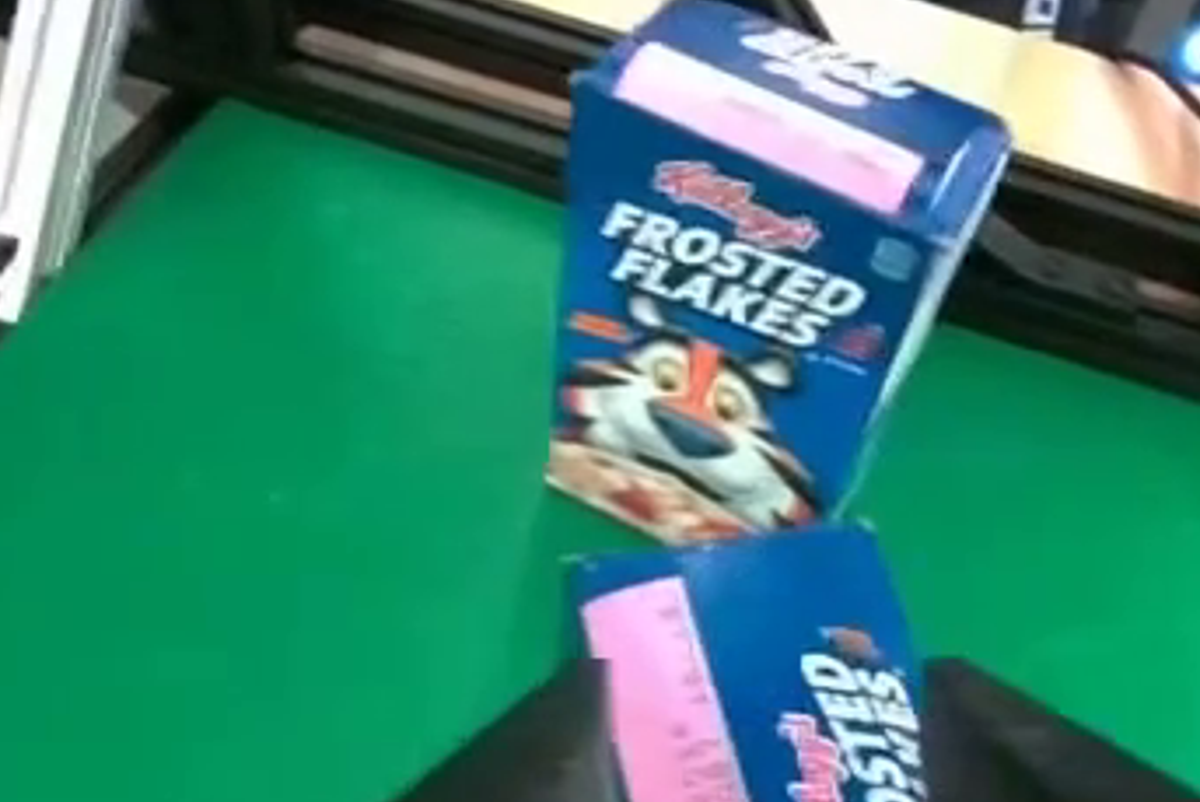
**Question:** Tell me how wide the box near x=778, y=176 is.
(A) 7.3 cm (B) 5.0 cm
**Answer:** (A)

